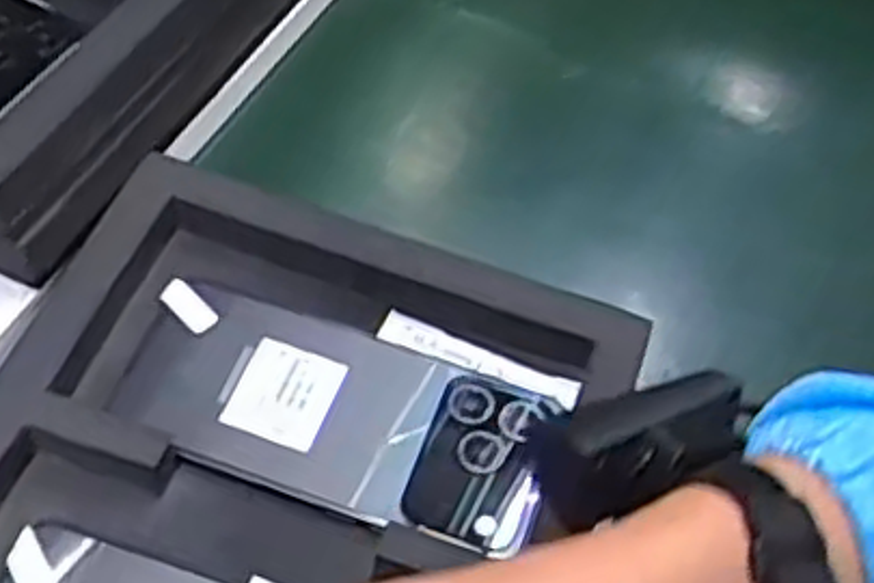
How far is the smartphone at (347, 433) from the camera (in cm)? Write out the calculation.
Edges: (139, 347), (536, 501)
True span parallel to the image plane: about 16.2 cm
Span in pixels = sqrt((536 - 139)^2 + (501 - 347)^2) = 426 px
Focal length: about 1200 px
Distance = focal length * true span / span in pixels = 1200 * 16.2 / 426 = 45.6 cm
